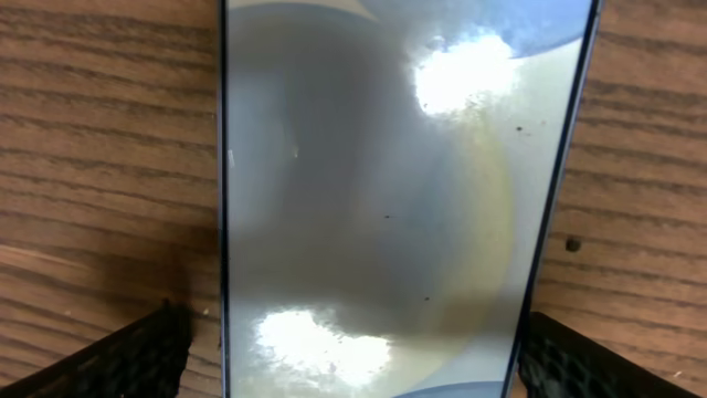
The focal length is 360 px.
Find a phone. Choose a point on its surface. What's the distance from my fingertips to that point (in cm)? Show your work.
Where the fingertips would meet: pixel (350, 327), depth: about 9.5 cm
Phone: pixel (399, 101), depth: about 8.2 cm
Forward = object depth - fingertip depth = 8.2 - 9.5 = -1.3 cm
Right of the fingertips: about 1.1 cm
Down from the fingertips: about -5.6 cm
Straight-line distance = sqrt(forward^2 + right^2 + down^2) = sqrt((-1.3)^2 + 1.1^2 + (-5.6)^2) = 5.9 cm
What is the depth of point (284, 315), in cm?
9.5
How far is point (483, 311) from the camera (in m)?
0.096
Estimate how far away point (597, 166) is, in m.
0.088
